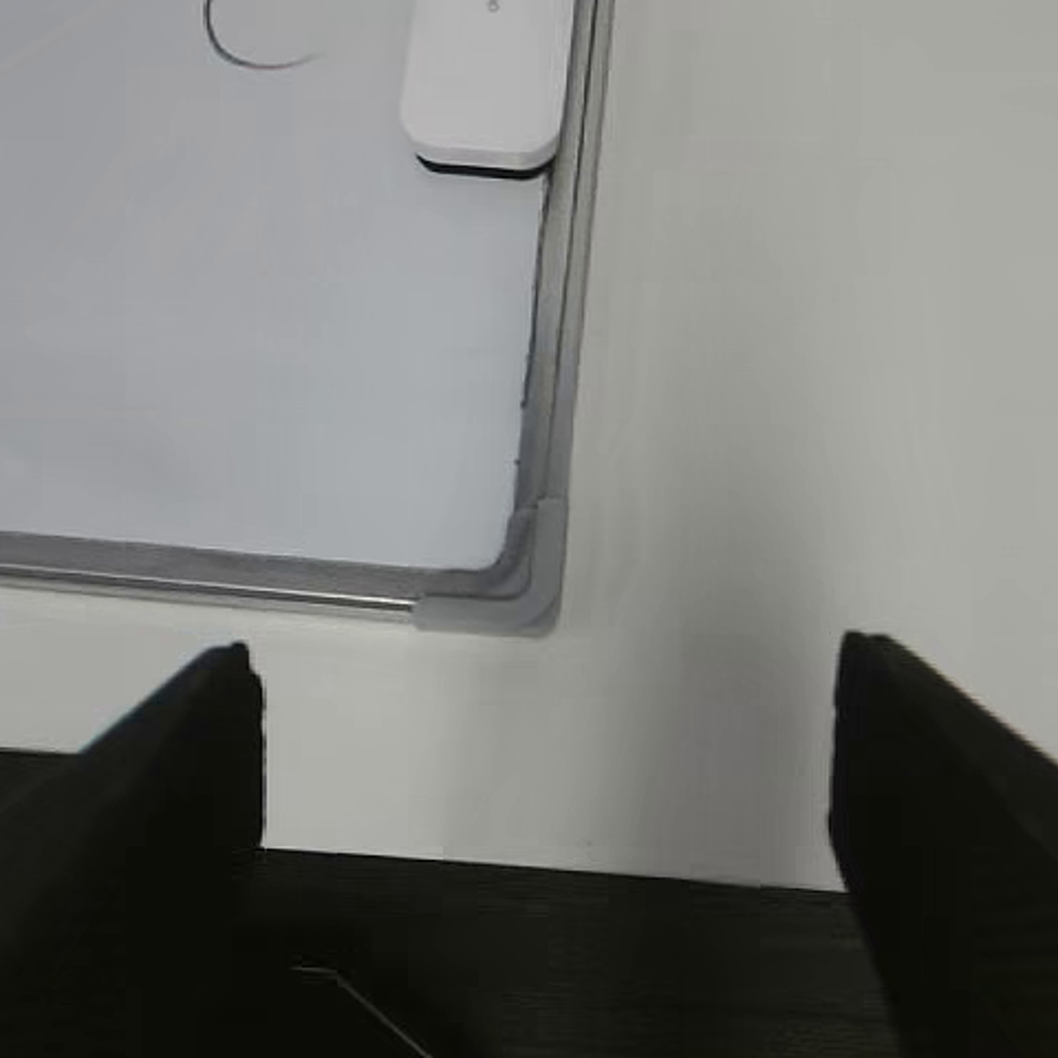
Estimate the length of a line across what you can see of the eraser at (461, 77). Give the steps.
Real size ≈ 6.2 cm
Endpoints: (405, 71), (565, 90)
Apparent size = √((565 − 405)² + (90 − 71)²) = 161 px
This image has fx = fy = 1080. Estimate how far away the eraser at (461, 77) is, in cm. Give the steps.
Depth = focal length × real size ÷ apparent size = 1080 × 6.2 ÷ 161 = 41.6 cm
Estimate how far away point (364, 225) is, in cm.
41.6
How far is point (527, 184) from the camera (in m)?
0.42
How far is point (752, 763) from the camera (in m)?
0.36
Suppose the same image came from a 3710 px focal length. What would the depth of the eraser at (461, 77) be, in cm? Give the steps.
Depth = focal length × real size ÷ apparent size = 3710 × 6.2 ÷ 161 = 142.9 cm
